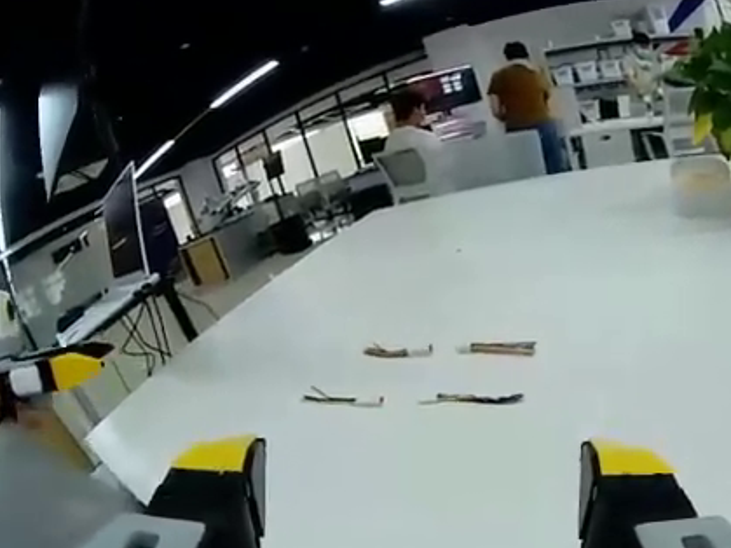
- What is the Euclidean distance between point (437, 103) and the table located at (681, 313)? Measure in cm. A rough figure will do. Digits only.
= 318
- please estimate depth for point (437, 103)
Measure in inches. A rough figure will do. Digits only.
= 119
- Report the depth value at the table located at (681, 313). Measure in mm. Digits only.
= 261
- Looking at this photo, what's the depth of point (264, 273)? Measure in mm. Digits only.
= 4578
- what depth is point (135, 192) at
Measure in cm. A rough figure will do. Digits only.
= 69
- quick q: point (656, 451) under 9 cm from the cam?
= No.
